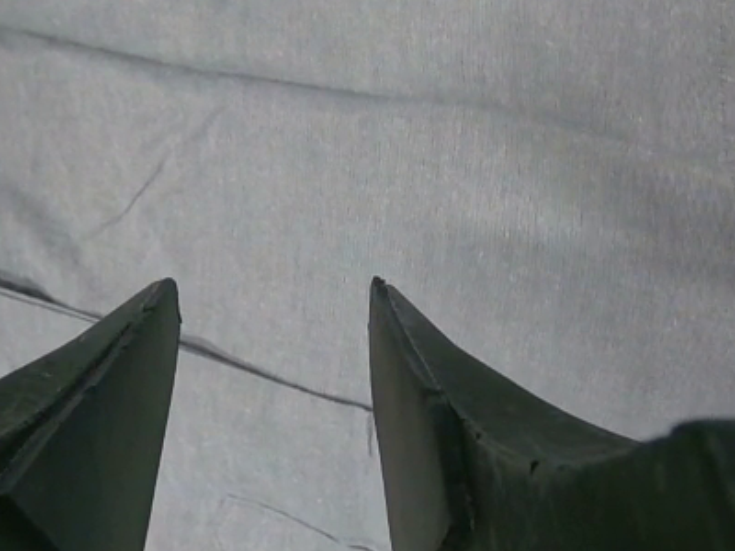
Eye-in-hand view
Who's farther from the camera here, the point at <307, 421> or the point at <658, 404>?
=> The point at <307, 421>
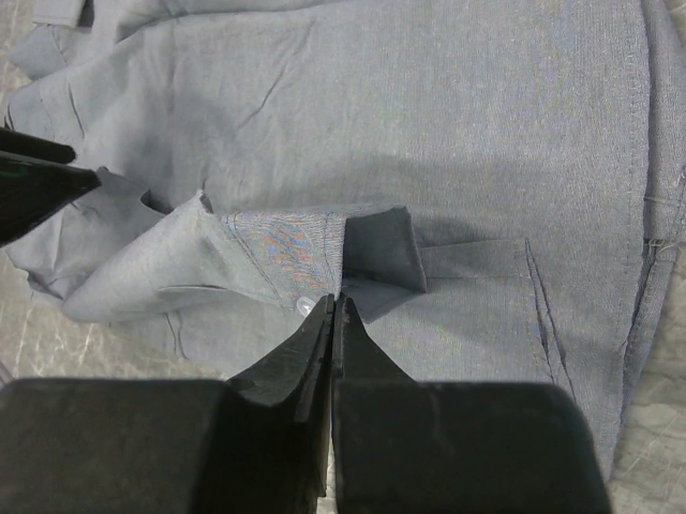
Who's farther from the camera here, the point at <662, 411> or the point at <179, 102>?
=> The point at <179, 102>
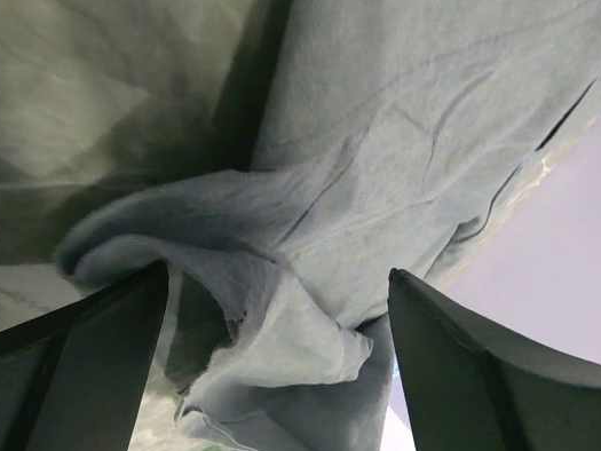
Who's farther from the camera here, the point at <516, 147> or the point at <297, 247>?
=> The point at <516, 147>
